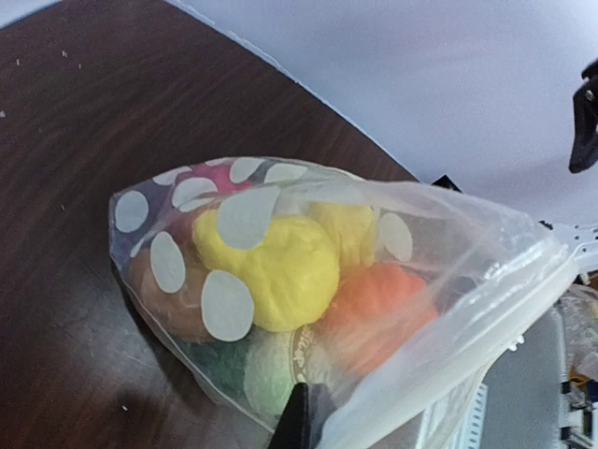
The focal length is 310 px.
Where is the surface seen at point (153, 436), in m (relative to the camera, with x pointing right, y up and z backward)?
(-0.108, -0.142, -0.172)

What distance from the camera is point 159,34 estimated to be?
13.36 inches

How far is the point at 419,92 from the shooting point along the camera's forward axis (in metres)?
0.439

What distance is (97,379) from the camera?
0.558ft

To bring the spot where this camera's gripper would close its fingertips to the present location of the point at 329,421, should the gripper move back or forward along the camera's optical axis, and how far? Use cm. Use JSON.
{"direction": "back", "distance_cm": 2.4}

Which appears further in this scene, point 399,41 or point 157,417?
point 399,41

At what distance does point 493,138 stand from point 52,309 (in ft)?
1.991

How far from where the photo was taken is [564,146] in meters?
0.396

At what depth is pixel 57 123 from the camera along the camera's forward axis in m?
0.223

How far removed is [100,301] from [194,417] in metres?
0.110

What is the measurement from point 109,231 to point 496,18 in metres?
0.524

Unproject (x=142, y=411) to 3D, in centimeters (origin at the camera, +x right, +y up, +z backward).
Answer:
(-11.6, -12.4, -17.7)

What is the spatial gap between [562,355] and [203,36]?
1.009 m

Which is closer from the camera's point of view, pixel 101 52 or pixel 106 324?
pixel 106 324

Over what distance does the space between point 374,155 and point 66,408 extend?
46.7 cm

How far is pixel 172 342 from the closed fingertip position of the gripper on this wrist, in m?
0.140

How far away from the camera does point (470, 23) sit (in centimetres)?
33.3

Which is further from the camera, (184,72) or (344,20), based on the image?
(344,20)

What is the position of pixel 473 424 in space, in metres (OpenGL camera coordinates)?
(0.220, -0.251, -0.325)

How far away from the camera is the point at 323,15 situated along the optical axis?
39.6 centimetres

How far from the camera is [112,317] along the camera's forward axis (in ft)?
0.638

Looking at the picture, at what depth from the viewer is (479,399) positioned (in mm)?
348

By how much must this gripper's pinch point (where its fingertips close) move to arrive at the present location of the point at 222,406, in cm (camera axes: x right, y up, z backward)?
(-6.5, -7.7, -11.5)

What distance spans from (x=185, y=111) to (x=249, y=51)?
184mm

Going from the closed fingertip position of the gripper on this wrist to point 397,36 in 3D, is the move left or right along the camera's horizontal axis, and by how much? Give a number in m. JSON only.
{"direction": "right", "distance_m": 0.132}

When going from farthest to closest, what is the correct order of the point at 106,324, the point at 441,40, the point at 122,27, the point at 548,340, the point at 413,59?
1. the point at 548,340
2. the point at 413,59
3. the point at 441,40
4. the point at 122,27
5. the point at 106,324

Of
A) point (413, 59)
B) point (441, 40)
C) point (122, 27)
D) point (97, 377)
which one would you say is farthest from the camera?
point (413, 59)
